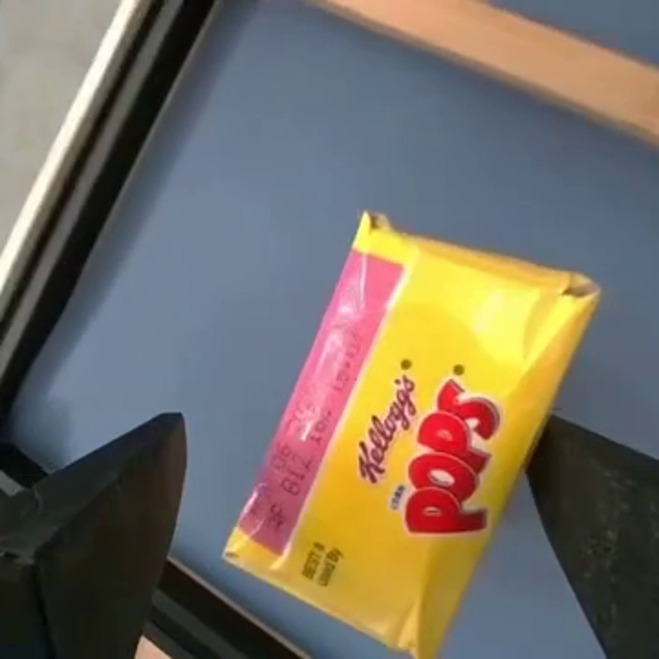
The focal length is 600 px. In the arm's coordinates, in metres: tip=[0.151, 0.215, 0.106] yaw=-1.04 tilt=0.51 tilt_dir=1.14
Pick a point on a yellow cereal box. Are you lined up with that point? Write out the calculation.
Yellow cereal box: pixel (454, 321)
Going straight down, the gripper lands at: (358, 438)
Offset right in the image ≈ 0.019 m
Offset up in the image ≈ 0.020 m
Image right, in the arm's axes = (cos(yaw), sin(yaw)) = (cos(-1.04), sin(-1.04)) = (0.506, -0.862)
Image up, in the arm's axes = (-sin(yaw), cos(yaw)) = (0.862, 0.506)
Move = offset right · image right + offset up · image up = 0.019 · (0.506, -0.862) + 0.020 · (0.862, 0.506) = (0.027, -0.006) m
New position = tip + move = (0.151, 0.215) + (0.027, -0.006) = (0.178, 0.209) m
Distance to move = √(0.027² + (-0.006)²) = 0.028 m
Lined up (within 0.02 m)? 0.028 ≥ 0.02, so no
